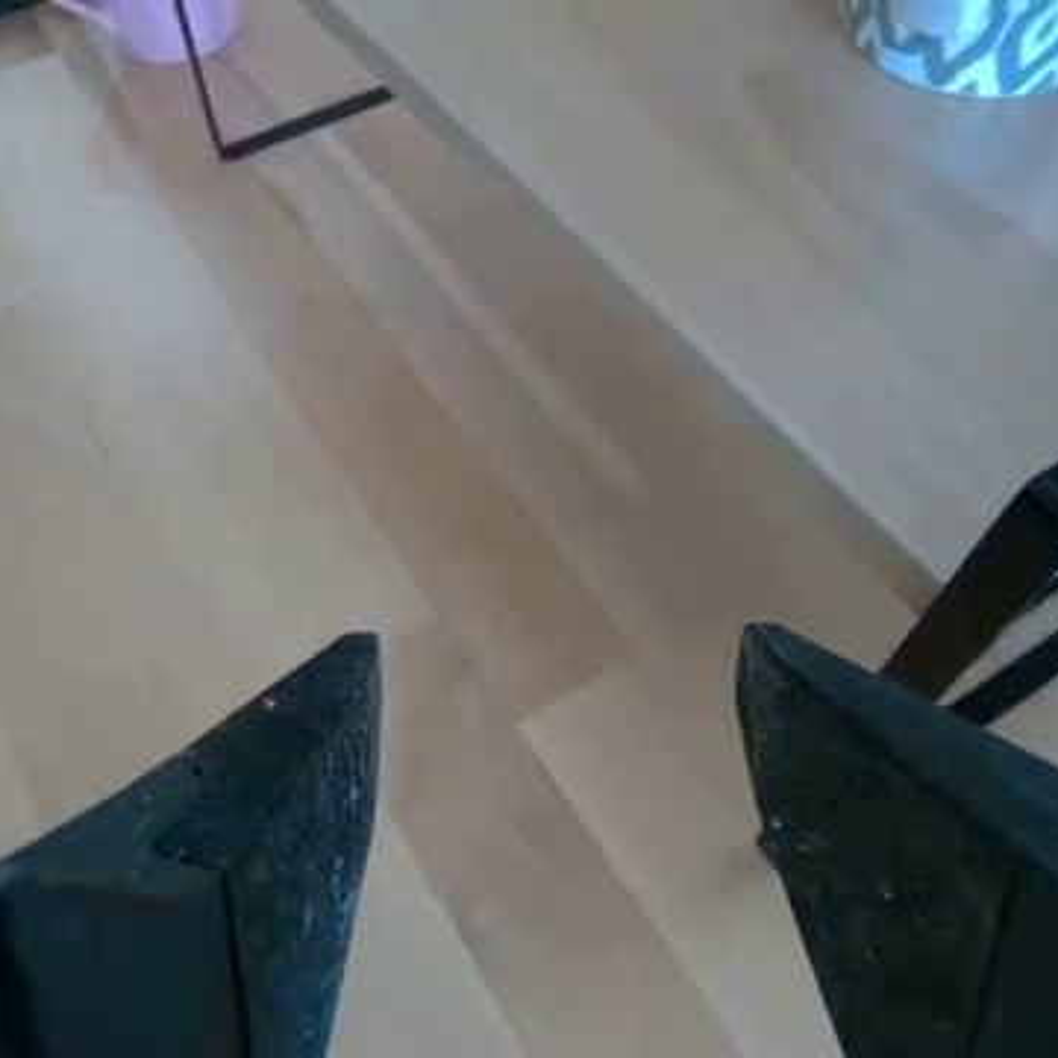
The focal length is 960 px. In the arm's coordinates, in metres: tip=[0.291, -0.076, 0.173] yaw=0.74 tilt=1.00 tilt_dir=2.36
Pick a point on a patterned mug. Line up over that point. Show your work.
Patterned mug: pixel (1000, 48)
Where the gripper would land: (553, 1007)
Error right in the image: about 0.117 m
Error up in the image: about 0.177 m
Image right, in the arm's axes = (cos(yaw), sin(yaw)) = (cos(0.74), sin(0.74)) = (0.738, 0.674)
Image up, in the arm's axes = (-sin(yaw), cos(yaw)) = (-0.674, 0.738)
Move = error right * image right + error up * image up = 0.117 * (0.738, 0.674) + 0.177 * (-0.674, 0.738) = (-0.033, 0.209) m
New position = tip + move = (0.291, -0.076) + (-0.033, 0.209) = (0.258, 0.133) m
Distance to move = sqrt((-0.033)^2 + 0.209^2) = 0.212 m
Lined up before moving (within 0.02 m)? 0.212 >= 0.02, so no
